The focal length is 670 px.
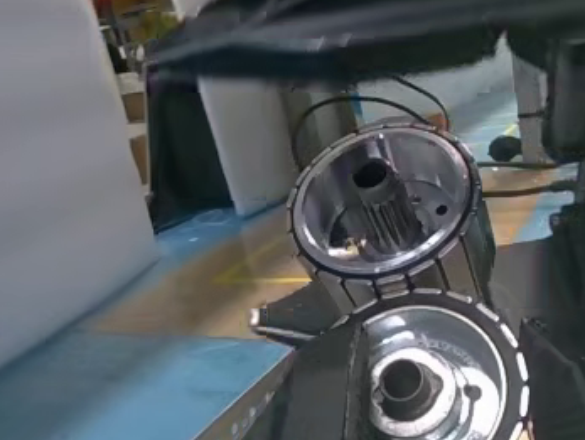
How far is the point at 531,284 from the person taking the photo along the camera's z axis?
134 millimetres

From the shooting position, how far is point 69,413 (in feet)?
1.550

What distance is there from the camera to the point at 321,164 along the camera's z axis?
0.114 meters

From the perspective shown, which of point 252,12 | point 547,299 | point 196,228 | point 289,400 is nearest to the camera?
point 289,400

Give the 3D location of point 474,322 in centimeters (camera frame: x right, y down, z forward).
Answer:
(2.7, 1.5, 9.5)

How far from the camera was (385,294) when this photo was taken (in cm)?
10.5

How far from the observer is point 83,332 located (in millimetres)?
628

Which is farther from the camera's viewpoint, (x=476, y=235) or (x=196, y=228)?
(x=196, y=228)

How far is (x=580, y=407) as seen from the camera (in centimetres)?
6.8

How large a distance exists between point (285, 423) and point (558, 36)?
67 mm

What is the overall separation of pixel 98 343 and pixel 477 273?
0.536 metres

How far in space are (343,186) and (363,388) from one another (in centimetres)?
4.0

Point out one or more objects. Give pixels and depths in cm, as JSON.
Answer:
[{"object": "metal roller", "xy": [434, 400], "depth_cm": 9.1}]

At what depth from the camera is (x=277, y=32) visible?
9.8 cm

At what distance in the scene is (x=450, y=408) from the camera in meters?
0.089

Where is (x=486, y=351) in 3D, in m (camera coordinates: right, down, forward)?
(0.028, 0.019, 0.093)

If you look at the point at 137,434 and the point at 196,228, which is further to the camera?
the point at 196,228

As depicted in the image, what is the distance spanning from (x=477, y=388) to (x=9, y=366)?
57.7 centimetres
